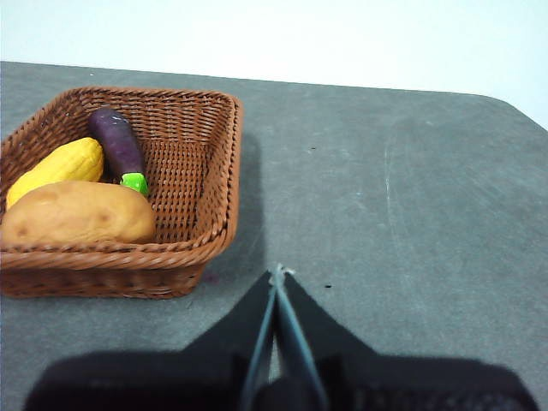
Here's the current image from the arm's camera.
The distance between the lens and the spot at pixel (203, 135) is 0.45 m.
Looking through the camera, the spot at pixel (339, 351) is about 0.08 m away.
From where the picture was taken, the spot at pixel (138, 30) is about 0.67 m away.
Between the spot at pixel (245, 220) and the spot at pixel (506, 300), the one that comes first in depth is the spot at pixel (506, 300).
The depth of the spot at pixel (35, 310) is 0.26 m.
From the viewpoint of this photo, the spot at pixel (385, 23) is 0.66 m away.
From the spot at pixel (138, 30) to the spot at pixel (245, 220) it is 0.49 m.
